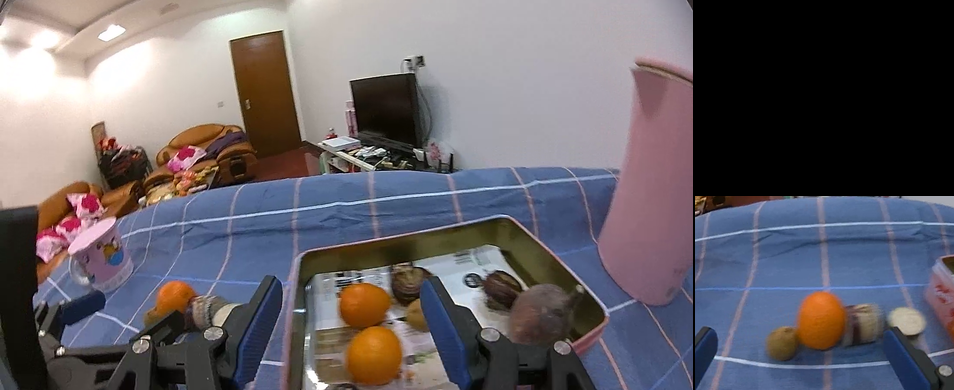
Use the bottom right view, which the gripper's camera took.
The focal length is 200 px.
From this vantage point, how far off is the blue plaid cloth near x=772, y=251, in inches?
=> Depth: 10.2 in.
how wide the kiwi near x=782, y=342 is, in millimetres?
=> About 26 mm across.
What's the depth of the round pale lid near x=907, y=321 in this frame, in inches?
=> Maybe 5.5 in.
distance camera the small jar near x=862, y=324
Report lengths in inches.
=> It's roughly 5.7 in from the lens.
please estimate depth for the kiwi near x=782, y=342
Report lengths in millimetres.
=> About 145 mm from the camera.
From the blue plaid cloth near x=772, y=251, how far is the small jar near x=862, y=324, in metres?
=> About 0.158 m apart.
